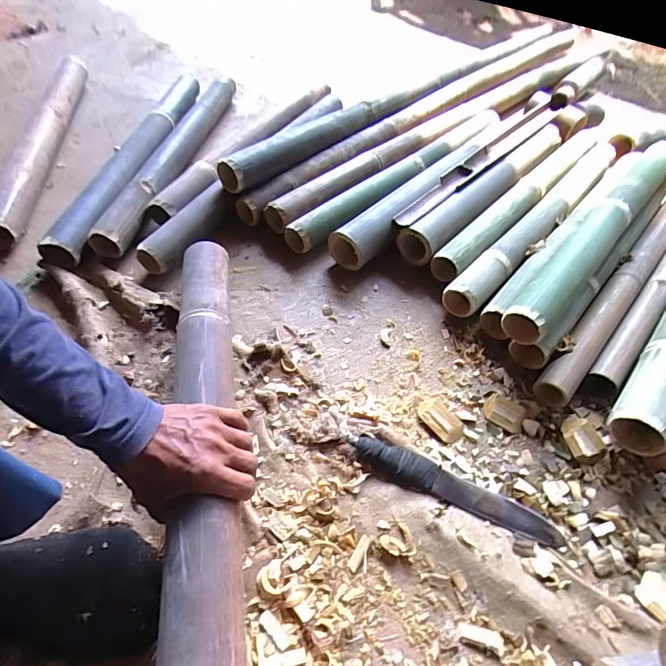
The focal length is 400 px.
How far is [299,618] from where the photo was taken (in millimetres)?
402

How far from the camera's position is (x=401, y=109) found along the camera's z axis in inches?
37.50

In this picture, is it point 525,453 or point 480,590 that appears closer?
point 480,590

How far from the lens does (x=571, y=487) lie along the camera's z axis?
502 millimetres

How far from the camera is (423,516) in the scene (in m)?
0.47

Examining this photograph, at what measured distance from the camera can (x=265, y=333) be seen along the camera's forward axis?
0.62m

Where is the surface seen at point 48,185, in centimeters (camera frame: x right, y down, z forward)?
(-55.6, -28.9, 78.3)

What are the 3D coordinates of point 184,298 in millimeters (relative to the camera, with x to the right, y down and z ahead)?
(-206, -47, 554)

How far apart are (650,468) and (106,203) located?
3.005 feet

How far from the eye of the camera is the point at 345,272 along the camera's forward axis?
0.71 m

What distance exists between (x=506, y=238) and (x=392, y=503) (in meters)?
0.50

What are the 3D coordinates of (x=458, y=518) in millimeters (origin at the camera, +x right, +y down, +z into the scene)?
(148, 217, 469)

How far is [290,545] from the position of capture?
44.7cm

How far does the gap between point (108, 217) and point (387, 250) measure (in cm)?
47.0

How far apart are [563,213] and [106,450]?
0.84 metres

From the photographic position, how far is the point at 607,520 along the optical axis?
0.48 meters

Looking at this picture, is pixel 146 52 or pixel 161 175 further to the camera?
pixel 146 52

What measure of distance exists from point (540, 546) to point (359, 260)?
468mm

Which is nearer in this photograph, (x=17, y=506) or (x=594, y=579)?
(x=17, y=506)

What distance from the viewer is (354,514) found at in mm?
468

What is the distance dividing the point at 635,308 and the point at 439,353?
330mm

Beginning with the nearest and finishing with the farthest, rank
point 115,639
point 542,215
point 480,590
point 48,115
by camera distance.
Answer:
point 115,639 → point 480,590 → point 542,215 → point 48,115

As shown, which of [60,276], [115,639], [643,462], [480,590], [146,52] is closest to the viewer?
[115,639]
